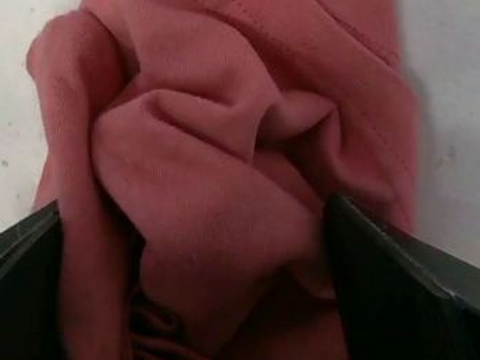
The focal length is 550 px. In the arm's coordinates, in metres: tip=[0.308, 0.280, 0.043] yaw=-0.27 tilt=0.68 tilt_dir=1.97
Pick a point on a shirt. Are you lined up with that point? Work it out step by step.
Shirt: at (224, 145)
Spot straight below the gripper: (203, 206)
Gap right in the image ≈ 0.013 m
Gap up in the image ≈ 0.025 m
Image right, in the arm's axes = (cos(yaw), sin(yaw)) = (cos(-0.27), sin(-0.27)) = (0.964, -0.267)
Image up, in the arm's axes = (-sin(yaw), cos(yaw)) = (0.267, 0.964)
Move = gap right × image right + gap up × image up = 0.013 × (0.964, -0.267) + 0.025 × (0.267, 0.964) = (0.019, 0.021) m
Goal = tip + move = (0.308, 0.280) + (0.019, 0.021) = (0.327, 0.301) m
Length of the move = √(0.019² + 0.021²) = 0.028 m
Lined up (within 0.02 m)? 0.028 ≥ 0.02, so no
